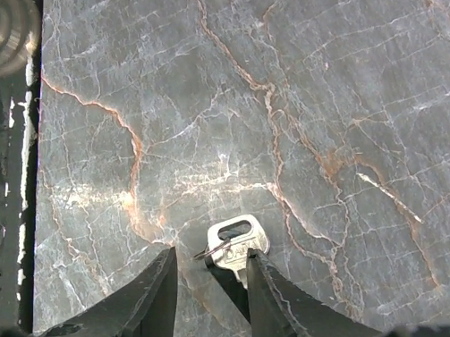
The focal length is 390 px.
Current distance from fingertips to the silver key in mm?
18 millimeters
